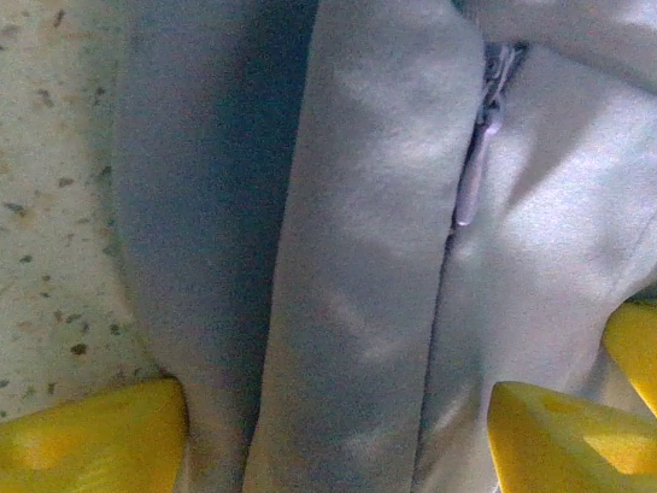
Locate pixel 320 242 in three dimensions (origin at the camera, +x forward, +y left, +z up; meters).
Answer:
(0.073, 0.001, 0.001)

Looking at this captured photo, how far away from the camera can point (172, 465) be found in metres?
0.092

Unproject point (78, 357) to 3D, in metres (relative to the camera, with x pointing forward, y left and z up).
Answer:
(0.082, 0.044, -0.019)

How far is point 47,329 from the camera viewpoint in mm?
78

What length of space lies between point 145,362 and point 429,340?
5.4 centimetres

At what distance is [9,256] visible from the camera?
0.072 metres

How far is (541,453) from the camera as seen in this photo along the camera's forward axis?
72 mm

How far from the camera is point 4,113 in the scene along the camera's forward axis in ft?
0.213

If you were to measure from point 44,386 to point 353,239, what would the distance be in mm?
59

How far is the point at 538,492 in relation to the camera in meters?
0.074

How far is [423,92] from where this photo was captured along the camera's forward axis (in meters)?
0.067

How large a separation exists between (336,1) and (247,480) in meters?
0.087

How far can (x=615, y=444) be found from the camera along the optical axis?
71 millimetres

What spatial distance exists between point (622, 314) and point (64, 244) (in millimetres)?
159

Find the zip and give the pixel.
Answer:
(473, 174)
